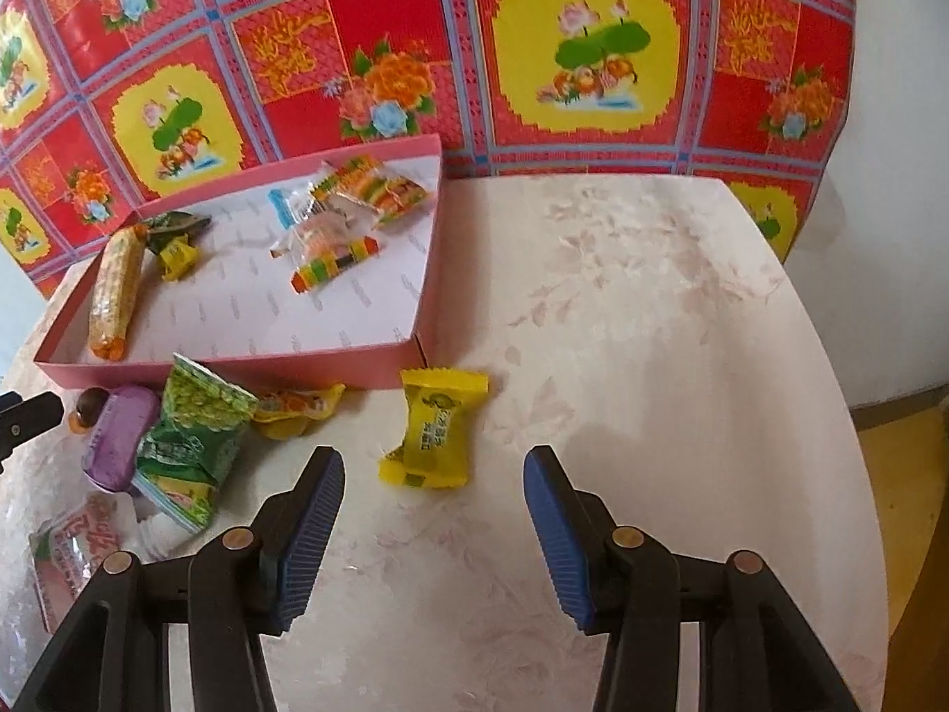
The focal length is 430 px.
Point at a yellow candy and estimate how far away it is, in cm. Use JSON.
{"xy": [433, 457], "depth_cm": 14.5}
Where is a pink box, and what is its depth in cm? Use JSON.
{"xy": [236, 316], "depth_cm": 22.3}
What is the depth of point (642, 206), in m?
0.222
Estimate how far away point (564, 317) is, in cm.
18.3
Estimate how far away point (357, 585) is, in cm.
13.0
